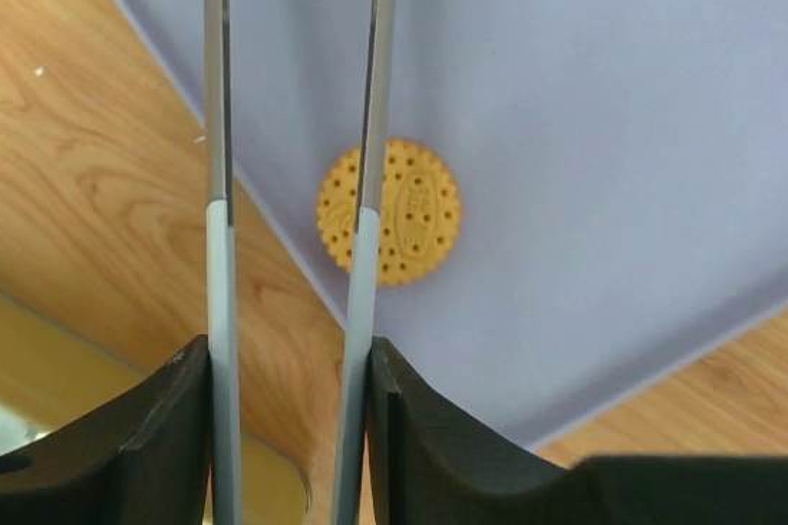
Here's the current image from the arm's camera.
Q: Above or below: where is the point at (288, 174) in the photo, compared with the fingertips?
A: above
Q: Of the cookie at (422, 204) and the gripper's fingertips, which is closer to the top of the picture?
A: the cookie at (422, 204)
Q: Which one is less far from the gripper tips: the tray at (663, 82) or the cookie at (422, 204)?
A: the cookie
